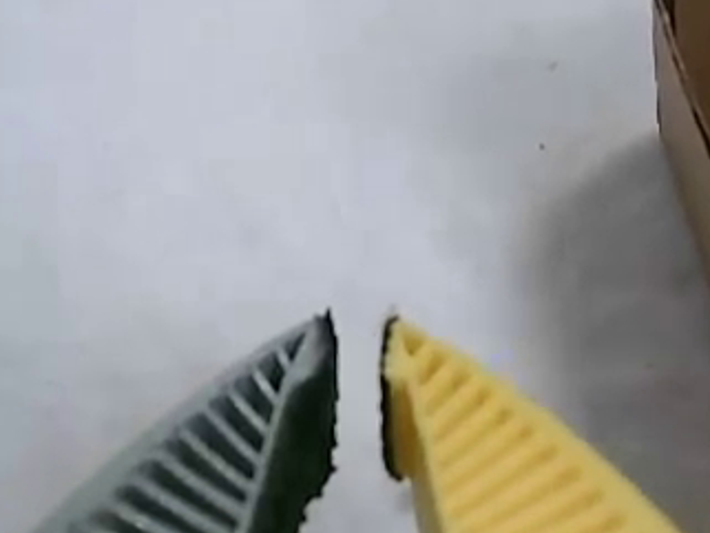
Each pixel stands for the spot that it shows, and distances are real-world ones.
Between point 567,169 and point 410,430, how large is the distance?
9.6cm

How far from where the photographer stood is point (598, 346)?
188mm

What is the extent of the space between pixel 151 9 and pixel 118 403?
104 millimetres

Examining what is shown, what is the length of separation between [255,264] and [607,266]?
7.4 cm

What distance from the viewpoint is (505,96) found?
0.22 metres

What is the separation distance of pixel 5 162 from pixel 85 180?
0.02 metres

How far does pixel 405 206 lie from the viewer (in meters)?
0.21

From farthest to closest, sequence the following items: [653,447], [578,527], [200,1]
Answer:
[200,1], [653,447], [578,527]

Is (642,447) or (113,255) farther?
(113,255)

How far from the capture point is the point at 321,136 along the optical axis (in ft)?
0.74

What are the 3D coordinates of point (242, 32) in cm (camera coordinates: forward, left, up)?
(24.4, 2.8, 5.8)

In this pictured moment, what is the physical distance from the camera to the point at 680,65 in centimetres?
15.1

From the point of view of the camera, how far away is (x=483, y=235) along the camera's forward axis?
204 millimetres

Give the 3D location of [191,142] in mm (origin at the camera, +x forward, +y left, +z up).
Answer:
(233, 38, 29)

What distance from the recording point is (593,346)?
0.617 feet

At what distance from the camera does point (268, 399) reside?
0.12m

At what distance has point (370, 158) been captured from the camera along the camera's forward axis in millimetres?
219

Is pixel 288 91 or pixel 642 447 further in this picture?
pixel 288 91

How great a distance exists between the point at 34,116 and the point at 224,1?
5.5 centimetres

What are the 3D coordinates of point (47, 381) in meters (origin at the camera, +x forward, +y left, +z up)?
(0.216, 0.064, -0.024)

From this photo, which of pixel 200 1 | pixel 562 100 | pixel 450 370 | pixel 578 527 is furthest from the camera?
pixel 200 1

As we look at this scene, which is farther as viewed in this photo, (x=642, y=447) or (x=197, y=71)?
(x=197, y=71)

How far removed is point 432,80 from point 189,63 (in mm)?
62
